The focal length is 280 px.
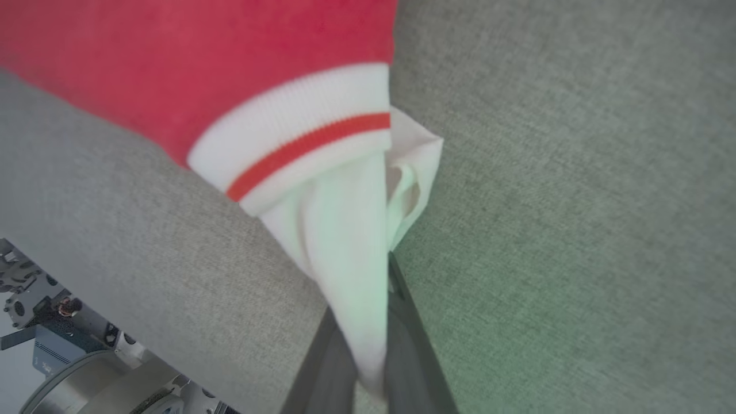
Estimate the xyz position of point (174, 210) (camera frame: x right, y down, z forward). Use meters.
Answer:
(-0.078, 0.002, 0.114)

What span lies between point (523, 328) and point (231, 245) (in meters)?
0.112

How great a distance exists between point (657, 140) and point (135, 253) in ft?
0.650

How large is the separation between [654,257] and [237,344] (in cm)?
15.9

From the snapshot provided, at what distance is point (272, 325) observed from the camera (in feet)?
0.381

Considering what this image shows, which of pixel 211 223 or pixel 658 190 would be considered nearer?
pixel 658 190

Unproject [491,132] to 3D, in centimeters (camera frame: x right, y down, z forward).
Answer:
(3.9, -2.3, 8.9)

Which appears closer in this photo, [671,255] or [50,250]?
[671,255]

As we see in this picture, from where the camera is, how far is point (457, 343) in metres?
0.103

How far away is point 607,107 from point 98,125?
7.19 inches

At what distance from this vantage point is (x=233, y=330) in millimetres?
122

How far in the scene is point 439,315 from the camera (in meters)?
0.103

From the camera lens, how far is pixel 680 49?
7.8 cm

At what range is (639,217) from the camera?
3.38 inches

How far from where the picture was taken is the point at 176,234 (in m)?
0.116

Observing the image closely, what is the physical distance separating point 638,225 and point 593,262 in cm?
1.7

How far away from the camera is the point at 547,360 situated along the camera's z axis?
0.098 metres

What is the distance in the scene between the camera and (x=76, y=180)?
12.0cm

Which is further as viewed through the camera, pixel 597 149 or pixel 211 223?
pixel 211 223

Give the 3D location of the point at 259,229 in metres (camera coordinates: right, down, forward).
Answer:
(-0.041, 0.009, 0.108)
